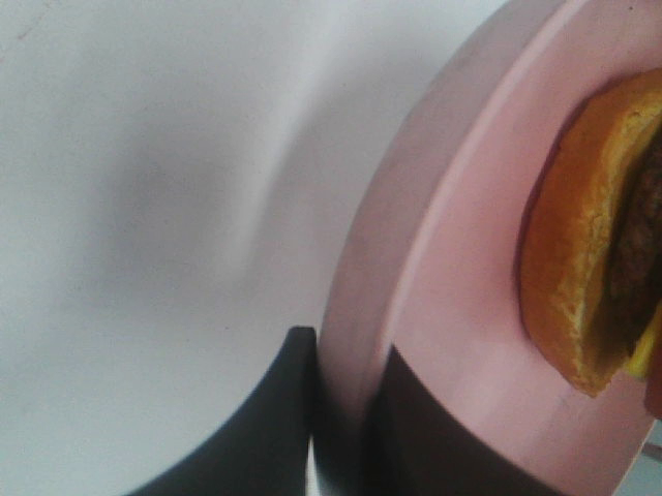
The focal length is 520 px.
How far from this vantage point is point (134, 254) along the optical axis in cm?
16.9

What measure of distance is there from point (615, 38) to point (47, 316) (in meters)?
0.177

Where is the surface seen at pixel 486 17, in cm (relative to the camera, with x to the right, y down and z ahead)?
(7.9, -10.8, 26.6)

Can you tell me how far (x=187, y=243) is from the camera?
18.0cm

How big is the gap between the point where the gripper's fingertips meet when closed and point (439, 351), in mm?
32

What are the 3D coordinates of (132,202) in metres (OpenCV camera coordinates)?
(-0.064, -0.009, 0.167)

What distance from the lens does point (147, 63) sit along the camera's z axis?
166mm

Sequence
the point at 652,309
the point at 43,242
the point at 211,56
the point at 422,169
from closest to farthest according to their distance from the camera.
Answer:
the point at 422,169 < the point at 652,309 < the point at 43,242 < the point at 211,56

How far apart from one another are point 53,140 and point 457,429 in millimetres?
136

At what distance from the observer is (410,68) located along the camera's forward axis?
23.6 centimetres

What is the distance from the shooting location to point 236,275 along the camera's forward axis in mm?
192

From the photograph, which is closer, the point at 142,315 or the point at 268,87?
the point at 142,315

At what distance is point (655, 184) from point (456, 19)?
0.158 metres

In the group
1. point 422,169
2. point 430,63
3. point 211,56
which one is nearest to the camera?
point 422,169

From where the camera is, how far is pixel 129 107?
164 millimetres

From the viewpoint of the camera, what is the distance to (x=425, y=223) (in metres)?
0.078

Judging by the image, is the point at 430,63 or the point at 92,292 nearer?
the point at 92,292

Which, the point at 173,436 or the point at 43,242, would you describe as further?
the point at 173,436

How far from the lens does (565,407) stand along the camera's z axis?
180 millimetres

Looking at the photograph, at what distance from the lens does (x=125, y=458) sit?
0.173 metres

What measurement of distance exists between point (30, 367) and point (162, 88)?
0.094 meters

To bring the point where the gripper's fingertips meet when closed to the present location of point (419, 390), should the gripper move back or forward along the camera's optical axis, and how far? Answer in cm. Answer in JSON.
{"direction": "back", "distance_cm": 3.2}

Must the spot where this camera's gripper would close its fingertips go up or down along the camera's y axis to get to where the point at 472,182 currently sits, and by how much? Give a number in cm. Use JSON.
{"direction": "up", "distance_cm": 4.3}

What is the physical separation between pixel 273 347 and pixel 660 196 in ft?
0.462

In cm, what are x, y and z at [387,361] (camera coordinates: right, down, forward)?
(1.1, 2.5, 9.7)

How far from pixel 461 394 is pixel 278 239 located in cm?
9.1

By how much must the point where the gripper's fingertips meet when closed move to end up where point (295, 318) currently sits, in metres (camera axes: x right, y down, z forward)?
(-0.015, 0.006, 0.090)
